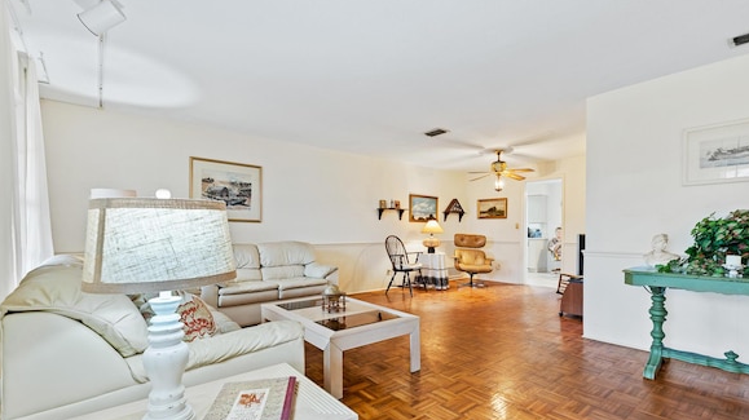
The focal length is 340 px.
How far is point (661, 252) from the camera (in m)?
2.721
